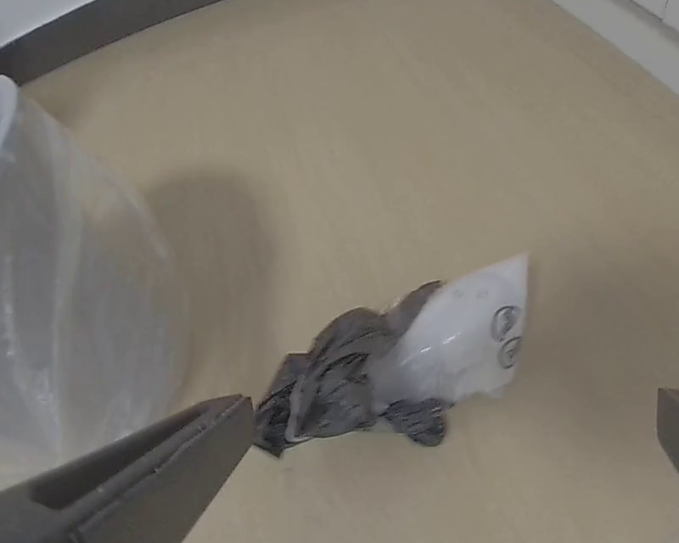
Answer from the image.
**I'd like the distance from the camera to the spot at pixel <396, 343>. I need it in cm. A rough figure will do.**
It's about 28 cm away.

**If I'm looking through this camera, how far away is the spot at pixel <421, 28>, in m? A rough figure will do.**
I'd say 0.58 m.

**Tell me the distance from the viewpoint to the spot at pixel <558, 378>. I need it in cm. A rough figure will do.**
Maybe 31 cm.

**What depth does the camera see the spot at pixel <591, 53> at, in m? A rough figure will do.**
0.48 m.

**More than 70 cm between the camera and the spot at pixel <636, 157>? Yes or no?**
No.

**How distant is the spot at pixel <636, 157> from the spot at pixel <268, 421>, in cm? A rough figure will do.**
Looks like 42 cm.

